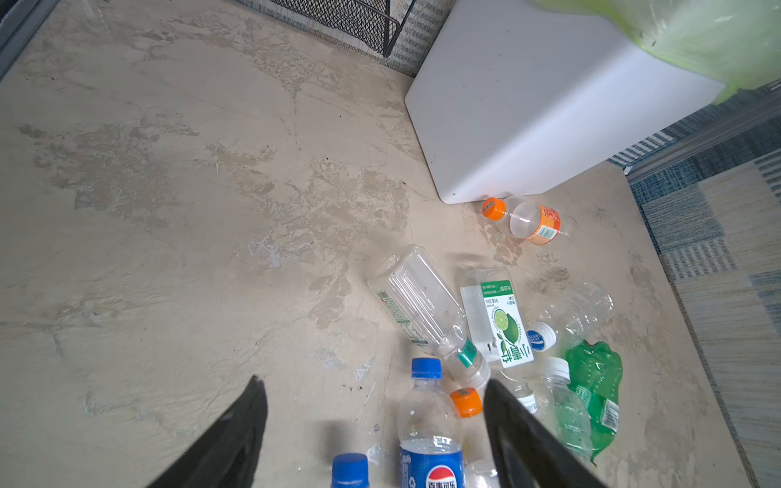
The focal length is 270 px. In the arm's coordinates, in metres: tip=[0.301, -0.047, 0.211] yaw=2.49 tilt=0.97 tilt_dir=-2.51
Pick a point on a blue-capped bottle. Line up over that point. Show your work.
Blue-capped bottle: at (428, 422)
Where the gripper would land: (290, 383)
Gap right in the image ≈ 0.119 m
Gap up in the image ≈ -0.030 m
Image right, in the arm's axes = (cos(yaw), sin(yaw)) = (cos(2.49), sin(2.49)) = (-0.795, 0.606)
Image up, in the arm's axes = (-sin(yaw), cos(yaw)) = (-0.606, -0.795)
Move = gap right * image right + gap up * image up = 0.119 * (-0.795, 0.606) + (-0.030) * (-0.606, -0.795) = (-0.076, 0.096) m
Goal = tip + move = (0.301, -0.047) + (-0.076, 0.096) = (0.225, 0.049) m
Length of the move = sqrt((-0.076)^2 + 0.096^2) = 0.122 m
Lined up before the move (within 0.02 m)? 0.122 >= 0.02, so no
